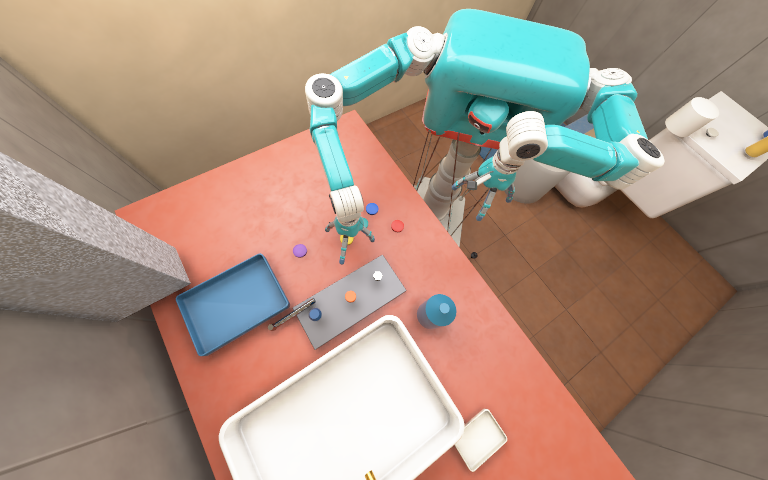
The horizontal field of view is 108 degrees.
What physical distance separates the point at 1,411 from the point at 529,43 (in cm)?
132.5

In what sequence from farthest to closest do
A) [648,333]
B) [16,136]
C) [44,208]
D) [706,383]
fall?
[648,333]
[706,383]
[16,136]
[44,208]

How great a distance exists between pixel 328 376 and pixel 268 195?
616mm

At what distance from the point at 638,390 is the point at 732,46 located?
6.334 ft

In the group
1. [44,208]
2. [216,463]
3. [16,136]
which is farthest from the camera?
[16,136]

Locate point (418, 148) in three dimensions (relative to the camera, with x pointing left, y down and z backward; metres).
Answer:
(-0.266, -0.706, -2.181)

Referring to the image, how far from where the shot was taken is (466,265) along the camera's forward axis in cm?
94.1

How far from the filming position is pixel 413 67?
2.677 feet

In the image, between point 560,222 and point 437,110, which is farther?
point 560,222

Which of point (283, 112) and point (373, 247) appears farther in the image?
point (283, 112)

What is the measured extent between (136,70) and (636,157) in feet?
5.58

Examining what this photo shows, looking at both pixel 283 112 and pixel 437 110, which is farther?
pixel 283 112

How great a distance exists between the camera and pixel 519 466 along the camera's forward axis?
29.49 inches

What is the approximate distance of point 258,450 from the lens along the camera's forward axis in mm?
707

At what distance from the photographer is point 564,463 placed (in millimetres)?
760

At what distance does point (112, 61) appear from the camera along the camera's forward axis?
3.537 ft

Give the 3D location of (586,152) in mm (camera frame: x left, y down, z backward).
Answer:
(-391, -169, -546)

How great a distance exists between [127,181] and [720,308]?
356.1cm

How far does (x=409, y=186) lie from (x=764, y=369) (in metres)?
1.88

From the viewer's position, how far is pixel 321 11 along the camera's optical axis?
1.35 m

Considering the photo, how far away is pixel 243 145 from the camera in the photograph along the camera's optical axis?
5.699 ft

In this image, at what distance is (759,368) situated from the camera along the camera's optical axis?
4.379ft

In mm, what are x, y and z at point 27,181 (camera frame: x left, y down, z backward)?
(576, -94, -457)
